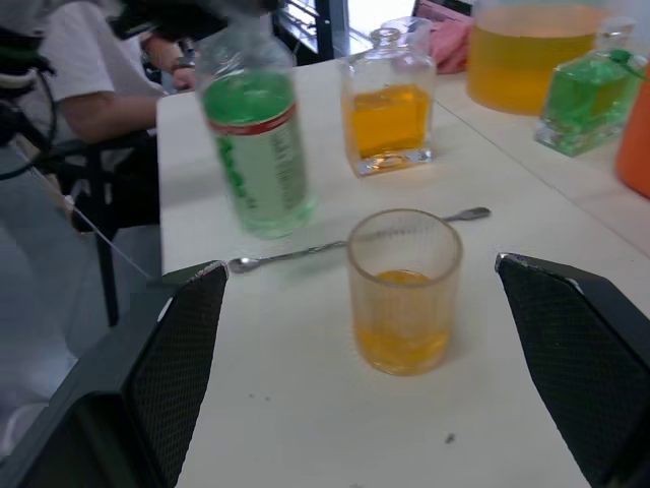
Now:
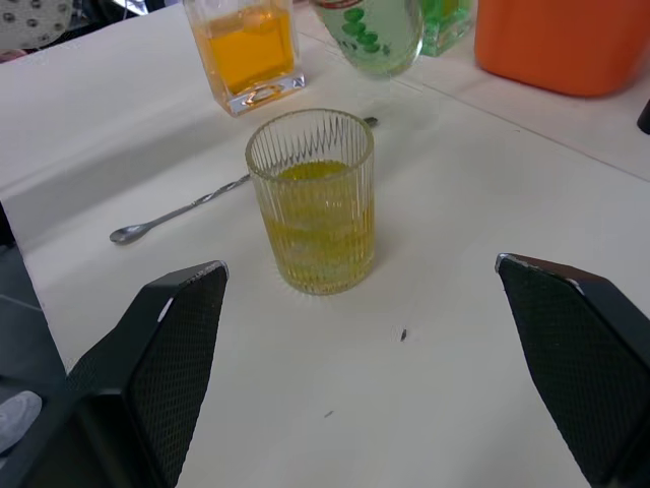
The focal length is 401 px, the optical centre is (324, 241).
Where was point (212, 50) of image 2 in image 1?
[352, 120]
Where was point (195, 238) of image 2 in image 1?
[294, 285]
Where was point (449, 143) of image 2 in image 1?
[556, 254]
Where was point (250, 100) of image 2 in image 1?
[376, 165]
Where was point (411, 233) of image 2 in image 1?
[486, 339]
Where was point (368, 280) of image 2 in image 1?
[430, 372]
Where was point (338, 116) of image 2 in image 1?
[435, 222]
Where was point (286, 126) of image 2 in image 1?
[390, 220]
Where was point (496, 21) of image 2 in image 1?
[644, 138]
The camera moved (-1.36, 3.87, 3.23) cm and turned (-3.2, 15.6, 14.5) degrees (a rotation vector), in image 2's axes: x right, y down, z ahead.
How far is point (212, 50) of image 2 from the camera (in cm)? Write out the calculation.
In image 1: (352, 120)
Lens distortion: small
With the camera's turn undone = (352, 120) rotated by (3.2, -15.6, -14.5) degrees = (206, 102)
Shift in y = 102 - 50 = 52 px
Pixels from centre = 102 - 241 = -139 px
Depth = (focal length * move down - pixels from centre * move ahead) / shift = (401 * 3.87 - (-139) * 3.23) / 52 = (1551.87 - (-448.97)) / 52 = 2000.84 / 52 = 38.5 cm
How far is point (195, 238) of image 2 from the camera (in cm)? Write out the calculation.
In image 1: (294, 285)
Lens distortion: small
With the camera's turn undone = (294, 285) rotated by (3.2, -15.6, -14.5) degrees = (191, 285)
Shift in y = 285 - 238 = 47 px
Pixels from centre = 285 - 241 = 44 px
Depth = (focal length * move down - pixels from centre * move ahead) / shift = (401 * 3.87 - 44 * 3.23) / 47 = (1551.87 - 142.12) / 47 = 1409.75 / 47 = 30.0 cm
